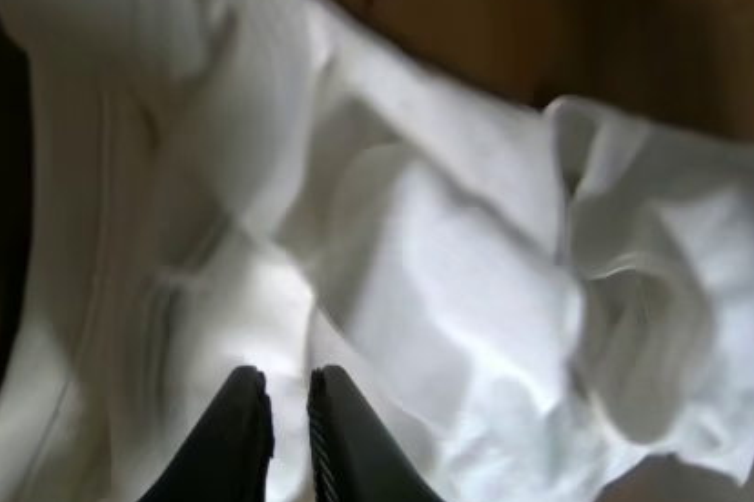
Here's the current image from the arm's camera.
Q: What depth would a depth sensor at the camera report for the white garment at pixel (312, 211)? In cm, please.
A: 14.6 centimeters
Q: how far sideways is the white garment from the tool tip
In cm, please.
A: right 0.6 centimeters
